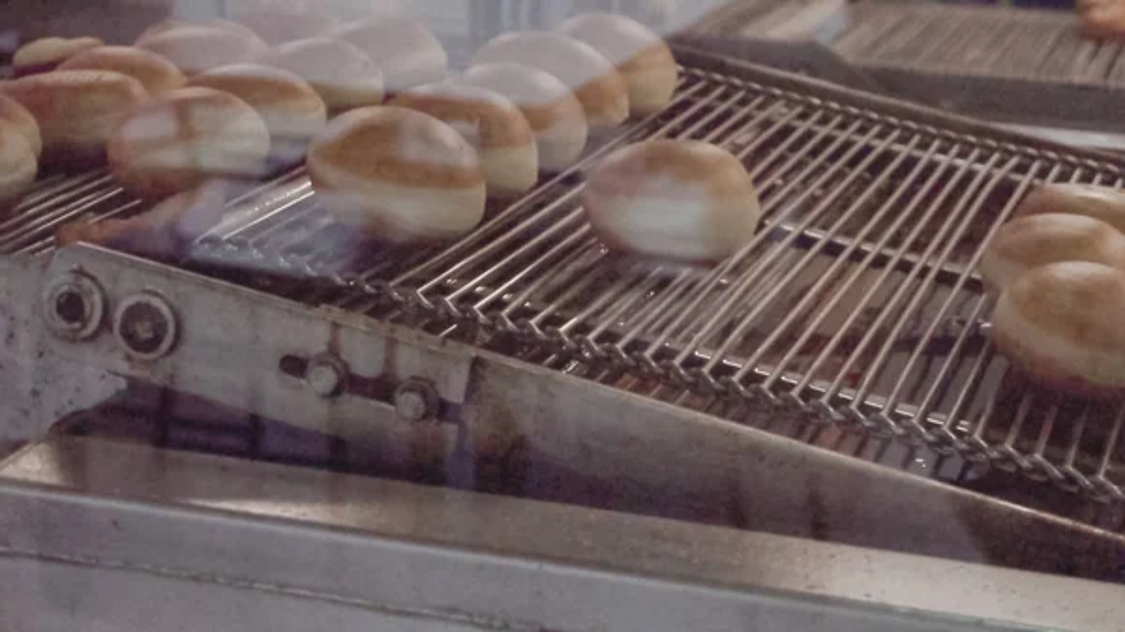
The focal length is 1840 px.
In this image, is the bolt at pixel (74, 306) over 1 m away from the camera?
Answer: No.
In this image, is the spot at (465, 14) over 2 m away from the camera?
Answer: No.
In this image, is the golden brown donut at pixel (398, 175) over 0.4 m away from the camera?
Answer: Yes.
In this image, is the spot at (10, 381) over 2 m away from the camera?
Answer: No.
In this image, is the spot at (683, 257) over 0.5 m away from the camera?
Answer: Yes.
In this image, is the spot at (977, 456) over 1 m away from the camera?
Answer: No.
